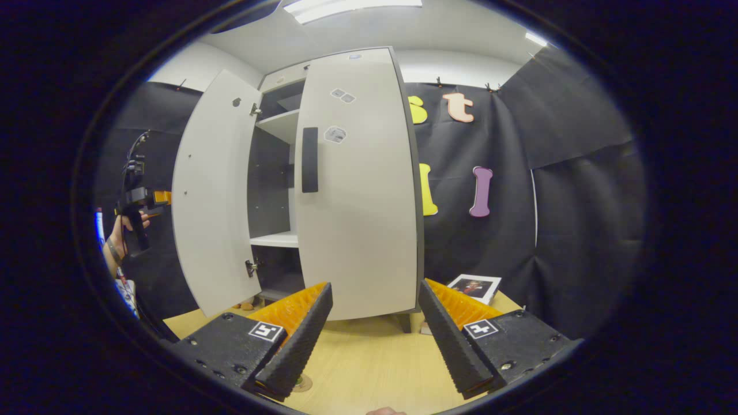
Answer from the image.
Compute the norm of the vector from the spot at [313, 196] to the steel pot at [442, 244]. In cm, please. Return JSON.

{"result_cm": null}

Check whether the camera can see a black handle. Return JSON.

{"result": true}

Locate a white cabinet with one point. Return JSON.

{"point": [276, 239]}

